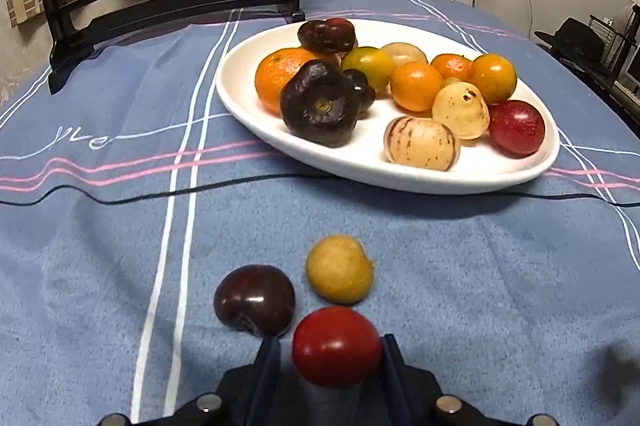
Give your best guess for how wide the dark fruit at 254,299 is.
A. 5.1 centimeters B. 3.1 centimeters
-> B. 3.1 centimeters
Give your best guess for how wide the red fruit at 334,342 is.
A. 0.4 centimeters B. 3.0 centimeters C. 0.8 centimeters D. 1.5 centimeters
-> B. 3.0 centimeters
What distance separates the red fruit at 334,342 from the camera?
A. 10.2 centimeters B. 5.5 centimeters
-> A. 10.2 centimeters
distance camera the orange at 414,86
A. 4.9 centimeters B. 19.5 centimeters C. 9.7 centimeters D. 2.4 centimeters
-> B. 19.5 centimeters
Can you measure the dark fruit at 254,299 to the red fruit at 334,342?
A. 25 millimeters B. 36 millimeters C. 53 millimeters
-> B. 36 millimeters
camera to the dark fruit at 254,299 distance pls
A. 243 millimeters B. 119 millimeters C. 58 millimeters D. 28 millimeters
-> B. 119 millimeters
